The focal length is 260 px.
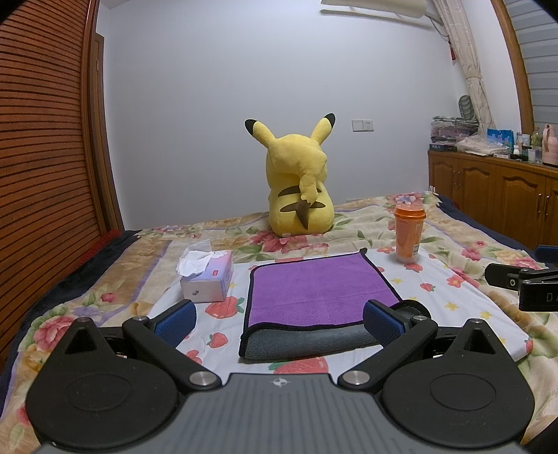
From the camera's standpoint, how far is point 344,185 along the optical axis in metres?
1.903

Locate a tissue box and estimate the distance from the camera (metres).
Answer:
(208, 278), 0.499 metres

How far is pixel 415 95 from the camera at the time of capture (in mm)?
1653

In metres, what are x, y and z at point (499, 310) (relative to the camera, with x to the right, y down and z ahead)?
(0.414, 0.131, 0.349)

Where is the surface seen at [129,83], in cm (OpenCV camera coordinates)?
(-119.2, -122.3, 148.8)

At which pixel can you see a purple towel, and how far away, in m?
(317, 290), 0.519 m

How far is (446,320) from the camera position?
36.8cm

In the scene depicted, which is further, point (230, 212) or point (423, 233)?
point (230, 212)

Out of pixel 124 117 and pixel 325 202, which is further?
pixel 124 117

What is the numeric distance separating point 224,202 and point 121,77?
4.544ft

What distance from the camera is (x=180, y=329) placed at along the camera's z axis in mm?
119

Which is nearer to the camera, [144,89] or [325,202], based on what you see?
[325,202]

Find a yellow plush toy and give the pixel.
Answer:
(300,189)

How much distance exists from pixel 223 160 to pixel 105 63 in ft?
4.696

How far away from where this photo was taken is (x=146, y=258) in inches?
29.94

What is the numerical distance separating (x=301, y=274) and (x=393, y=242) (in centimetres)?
35.3

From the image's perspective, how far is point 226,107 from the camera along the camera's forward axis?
1645mm

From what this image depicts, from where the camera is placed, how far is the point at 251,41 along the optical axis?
147.9 centimetres

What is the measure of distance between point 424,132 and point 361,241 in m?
1.606

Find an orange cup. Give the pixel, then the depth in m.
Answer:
[409,232], 0.562 m

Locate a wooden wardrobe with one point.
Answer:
(42,157)

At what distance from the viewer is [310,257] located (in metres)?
0.683
